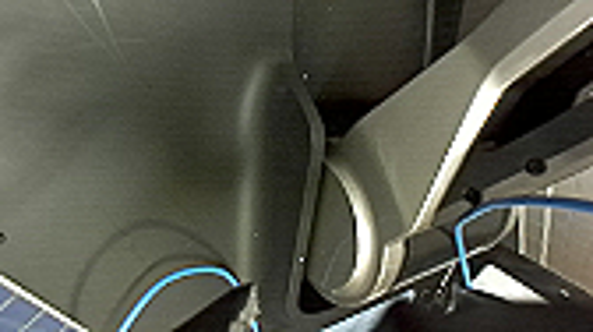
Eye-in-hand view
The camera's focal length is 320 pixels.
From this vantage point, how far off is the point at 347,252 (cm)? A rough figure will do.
21 centimeters

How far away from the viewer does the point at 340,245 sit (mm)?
215 millimeters

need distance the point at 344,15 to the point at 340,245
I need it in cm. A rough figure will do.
20 centimeters

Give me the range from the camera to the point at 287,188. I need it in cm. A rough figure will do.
22 centimeters

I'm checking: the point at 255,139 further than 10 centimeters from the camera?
Yes

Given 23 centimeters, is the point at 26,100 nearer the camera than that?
Yes

